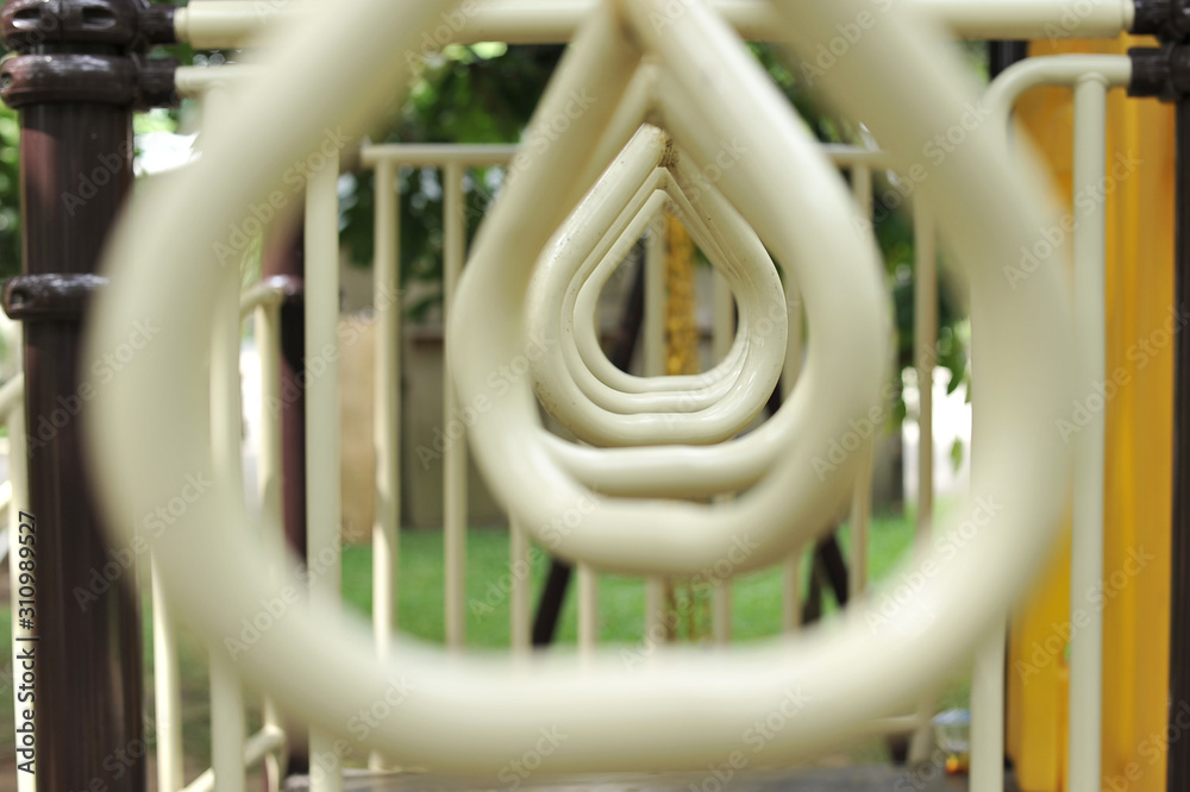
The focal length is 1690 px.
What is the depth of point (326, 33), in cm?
100.5
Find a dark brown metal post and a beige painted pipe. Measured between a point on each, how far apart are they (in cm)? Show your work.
Dark brown metal post: at (292, 410), depth: about 214.1 cm
Beige painted pipe: at (450, 419), depth: about 228.3 cm
Offset across the image: about 18.9 cm
Depth offset = 228.3 - 214.1 = 14.2 cm
Distance = sqrt(offset across the image^2 + depth offset^2) = sqrt(18.9^2 + 14.2^2) = 23.6 cm
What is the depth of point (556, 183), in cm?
103.8
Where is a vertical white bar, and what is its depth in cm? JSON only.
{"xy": [387, 421], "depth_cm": 234.3}
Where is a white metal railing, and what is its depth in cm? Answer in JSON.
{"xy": [651, 363], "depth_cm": 242.3}
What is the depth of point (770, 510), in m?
1.030
